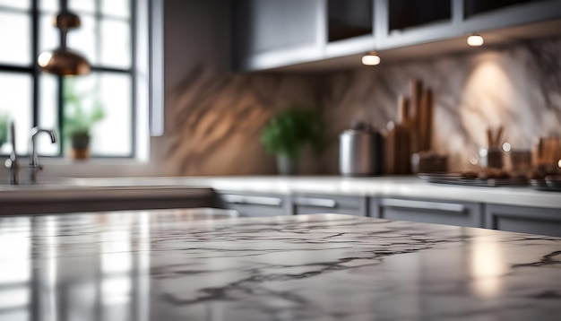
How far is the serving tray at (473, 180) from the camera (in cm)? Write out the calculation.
Edge pixels: (417, 176), (528, 184)
Real size: about 37.9 cm
Size in the image = sqrt((528 - 417)^2 + (184 - 176)^2) = 111 px
Focal length: about 760 px
Distance from the camera = focal length * real size / size in the image = 760 * 37.9 / 111 = 259.5 cm
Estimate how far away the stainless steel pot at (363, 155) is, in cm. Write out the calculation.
Edge pixels: (360, 130), (360, 176)
Real size: about 21.7 cm
Size in the image = 176 - 130 = 46 px
Distance from the camera = focal length * real size / size in the image = 760 * 21.7 / 46 = 358.5 cm
